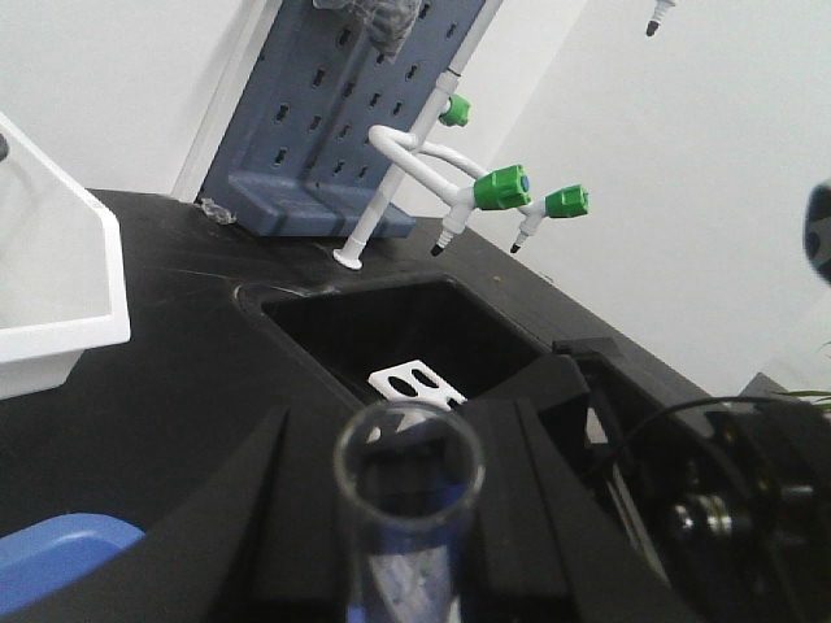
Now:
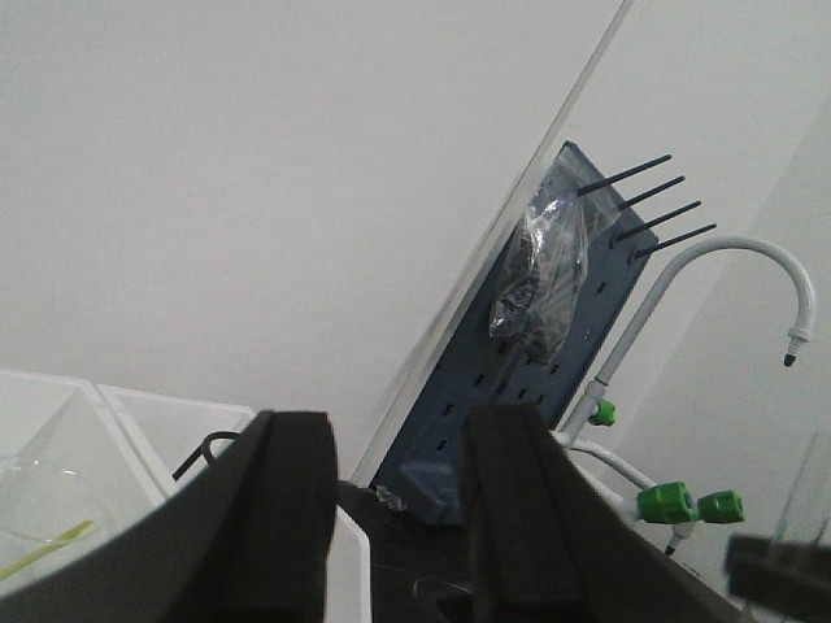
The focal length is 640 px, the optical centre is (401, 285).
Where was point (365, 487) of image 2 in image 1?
[190, 201]
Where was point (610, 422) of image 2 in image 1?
[464, 121]
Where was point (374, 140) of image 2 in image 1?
out of view
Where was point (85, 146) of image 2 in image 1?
out of view
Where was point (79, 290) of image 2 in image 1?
out of view
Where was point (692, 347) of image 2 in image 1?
[569, 56]
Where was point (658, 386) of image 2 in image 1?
[531, 102]
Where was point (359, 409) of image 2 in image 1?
[169, 110]
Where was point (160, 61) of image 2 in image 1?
out of view
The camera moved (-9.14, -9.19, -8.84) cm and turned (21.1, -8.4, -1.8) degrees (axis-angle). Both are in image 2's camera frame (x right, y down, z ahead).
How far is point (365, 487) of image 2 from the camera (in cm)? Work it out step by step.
In image 1: (190, 201)
Lens distortion: small
Without the rotation = (190, 201) rotated by (-21.1, 8.4, 1.8) degrees = (287, 434)
Disparity in x = 287 − 365 = -78 px
Pixels from centre = 287 − 401 = -114 px
Depth = (focal length × move right − pixels from centre × move ahead) / disparity = (640 × (-9.14) − (-114) × (-8.84)) / (-78) = (-5849.6 − 1007.76) / (-78) = -6857.36 / (-78) = 87.9 cm
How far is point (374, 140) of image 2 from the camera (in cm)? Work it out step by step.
In image 1: out of view, so can't triangulate
Depth by eye ≈ 68.8 cm
